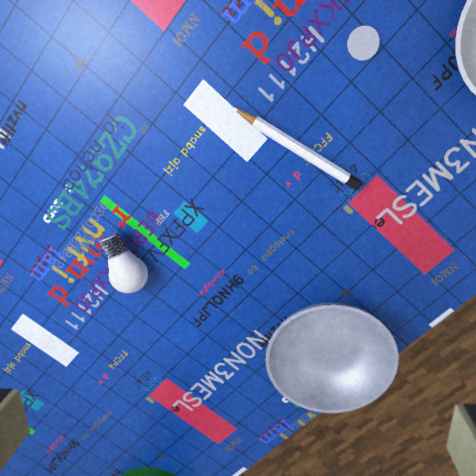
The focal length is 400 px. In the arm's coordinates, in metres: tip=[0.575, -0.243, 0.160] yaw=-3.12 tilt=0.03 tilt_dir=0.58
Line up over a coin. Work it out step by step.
Coin: at (363, 43)
Where the gripper would land: (274, 187)
Gap right in the picture: about 0.058 m
Gap up in the picture: about 0.102 m
Picture right, in the arm's axes = (cos(yaw), sin(yaw)) = (cos(-3.12), sin(-3.12)) = (-1.000, -0.022)
Picture up, in the arm's axes = (-sin(yaw), cos(yaw)) = (0.022, -1.000)
Move = gap right * picture right + gap up * picture up = 0.058 * (-1.000, -0.022) + 0.102 * (0.022, -1.000) = (-0.056, -0.103) m
Target = tip + move = (0.575, -0.243) + (-0.056, -0.103) = (0.519, -0.346) m
Length of the move = sqrt((-0.056)^2 + (-0.103)^2) = 0.117 m
Lined up already (within 0.02 m)? 0.117 >= 0.02, so no
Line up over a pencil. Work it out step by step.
Pencil: at (300, 150)
Where the gripper would land: (274, 187)
Gap right in the picture: about 0.020 m
Gap up in the picture: about 0.031 m
Picture right, in the arm's axes = (cos(yaw), sin(yaw)) = (cos(-3.12), sin(-3.12)) = (-1.000, -0.022)
Picture up, in the arm's axes = (-sin(yaw), cos(yaw)) = (0.022, -1.000)
Move = gap right * picture right + gap up * picture up = 0.020 * (-1.000, -0.022) + 0.031 * (0.022, -1.000) = (-0.019, -0.031) m
Target = tip + move = (0.575, -0.243) + (-0.019, -0.031) = (0.556, -0.274) m
Length of the move = sqrt((-0.019)^2 + (-0.031)^2) = 0.036 m
Lined up already (within 0.02 m)? 0.036 >= 0.02, so no
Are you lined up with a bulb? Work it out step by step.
Bulb: at (123, 265)
Where the gripper would land: (274, 187)
Gap right in the picture: about -0.117 m
Gap up in the picture: about -0.058 m
Picture right, in the arm's axes = (cos(yaw), sin(yaw)) = (cos(-3.12), sin(-3.12)) = (-1.000, -0.022)
Picture up, in the arm's axes = (-sin(yaw), cos(yaw)) = (0.022, -1.000)
Move = gap right * picture right + gap up * picture up = -0.117 * (-1.000, -0.022) + (-0.058) * (0.022, -1.000) = (0.116, 0.061) m
Target = tip + move = (0.575, -0.243) + (0.116, 0.061) = (0.691, -0.182) m
Length of the move = sqrt(0.116^2 + 0.061^2) = 0.131 m
Lined up (within 0.02 m)? 0.131 >= 0.02, so no
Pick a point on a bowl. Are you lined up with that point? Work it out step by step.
Bowl: at (331, 358)
Where the gripper would land: (274, 187)
Gap right in the picture: about 0.054 m
Gap up in the picture: about -0.155 m
Picture right, in the arm's axes = (cos(yaw), sin(yaw)) = (cos(-3.12), sin(-3.12)) = (-1.000, -0.022)
Picture up, in the arm's axes = (-sin(yaw), cos(yaw)) = (0.022, -1.000)
Move = gap right * picture right + gap up * picture up = 0.054 * (-1.000, -0.022) + (-0.155) * (0.022, -1.000) = (-0.057, 0.154) m
Target = tip + move = (0.575, -0.243) + (-0.057, 0.154) = (0.518, -0.089) m
Length of the move = sqrt((-0.057)^2 + 0.154^2) = 0.164 m
Lined up (within 0.02 m)? 0.164 >= 0.02, so no
